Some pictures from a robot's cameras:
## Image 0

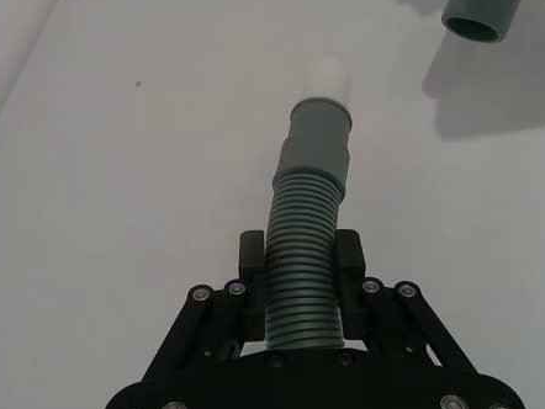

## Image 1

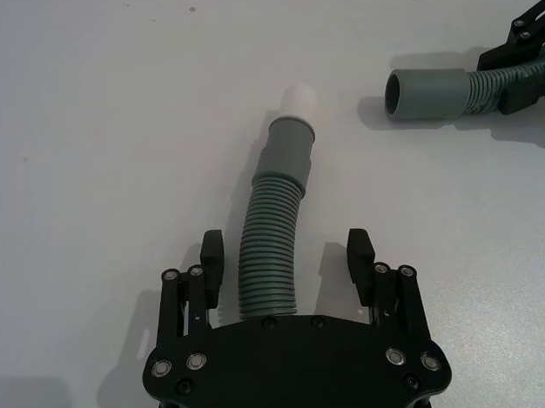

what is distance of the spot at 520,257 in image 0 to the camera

The z-distance from the camera to the spot at 520,257 in image 0 is 7.9 inches.

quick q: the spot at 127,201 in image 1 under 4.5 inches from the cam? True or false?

False.

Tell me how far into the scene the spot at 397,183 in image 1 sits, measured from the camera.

The spot at 397,183 in image 1 appears at a camera distance of 8.4 inches.

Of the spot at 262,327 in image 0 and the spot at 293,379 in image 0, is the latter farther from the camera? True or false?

False.

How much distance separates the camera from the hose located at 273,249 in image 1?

The hose located at 273,249 in image 1 has a depth from the camera of 6.0 inches.

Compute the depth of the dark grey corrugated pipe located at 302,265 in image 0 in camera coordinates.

Seen from the camera, the dark grey corrugated pipe located at 302,265 in image 0 lies at a depth of 5.9 inches.

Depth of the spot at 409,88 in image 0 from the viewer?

The scene depth at the spot at 409,88 in image 0 is 10.3 inches.

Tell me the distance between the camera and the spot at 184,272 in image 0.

The camera sees the spot at 184,272 in image 0 at a depth of 11.2 inches.

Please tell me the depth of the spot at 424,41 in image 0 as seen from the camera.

Measured from the camera, the spot at 424,41 in image 0 is 10.6 inches away.

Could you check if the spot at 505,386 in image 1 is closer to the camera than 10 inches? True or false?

True.

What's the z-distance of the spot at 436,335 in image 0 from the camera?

The camera is separated from the spot at 436,335 in image 0 by 5.0 inches.

